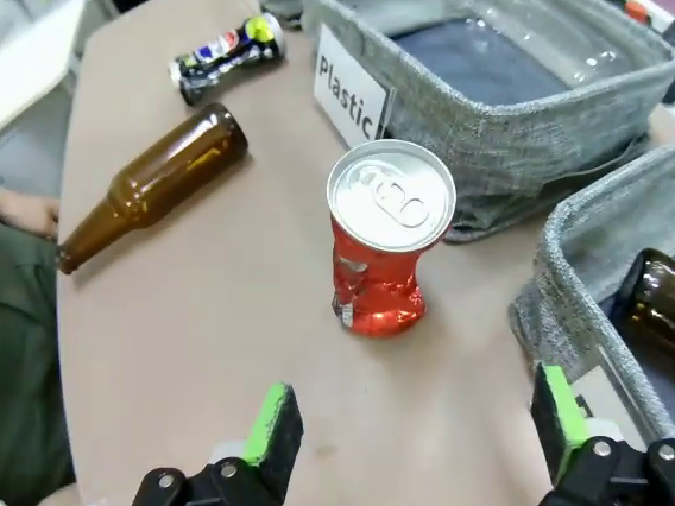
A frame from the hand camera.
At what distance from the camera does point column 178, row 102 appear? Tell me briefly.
Maybe 44 cm.
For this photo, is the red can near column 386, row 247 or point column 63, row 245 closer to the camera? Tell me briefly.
It's the red can near column 386, row 247.
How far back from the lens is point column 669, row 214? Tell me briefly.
Its depth is about 24 cm.
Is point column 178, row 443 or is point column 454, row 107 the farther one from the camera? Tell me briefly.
I think point column 178, row 443.
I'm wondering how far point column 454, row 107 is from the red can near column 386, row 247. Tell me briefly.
Just about 10 cm.
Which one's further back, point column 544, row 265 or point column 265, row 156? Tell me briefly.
My answer is point column 265, row 156.
